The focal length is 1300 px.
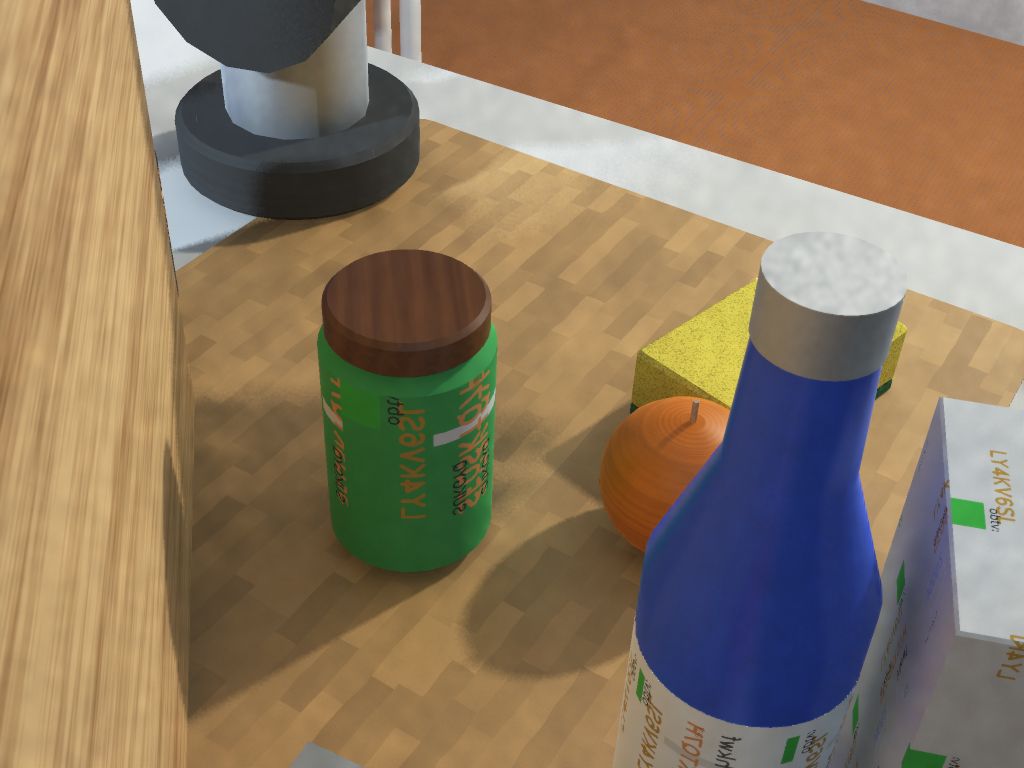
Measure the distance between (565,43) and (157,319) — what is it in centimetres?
216.4

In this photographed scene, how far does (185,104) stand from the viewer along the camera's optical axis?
71.5cm

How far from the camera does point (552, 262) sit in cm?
67.2

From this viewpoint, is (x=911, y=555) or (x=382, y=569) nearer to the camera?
(x=911, y=555)

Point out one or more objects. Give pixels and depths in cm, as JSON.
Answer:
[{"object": "jar", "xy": [408, 408], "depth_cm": 44.5}]

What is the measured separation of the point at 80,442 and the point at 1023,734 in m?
0.223

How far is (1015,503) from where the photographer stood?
12.18 inches

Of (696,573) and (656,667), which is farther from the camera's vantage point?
(656,667)

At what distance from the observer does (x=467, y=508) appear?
49.0cm

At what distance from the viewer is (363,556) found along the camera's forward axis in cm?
50.0

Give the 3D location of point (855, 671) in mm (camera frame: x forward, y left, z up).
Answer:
(322, -85, -71)

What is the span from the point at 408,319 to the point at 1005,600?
0.224 meters

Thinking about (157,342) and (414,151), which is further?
(414,151)

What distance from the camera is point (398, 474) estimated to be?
46.5 centimetres

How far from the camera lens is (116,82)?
403mm

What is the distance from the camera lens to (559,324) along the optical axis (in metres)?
0.632

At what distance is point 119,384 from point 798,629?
192 mm

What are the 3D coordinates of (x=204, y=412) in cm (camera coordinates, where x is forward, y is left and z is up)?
(57.3, 13.6, -1.3)
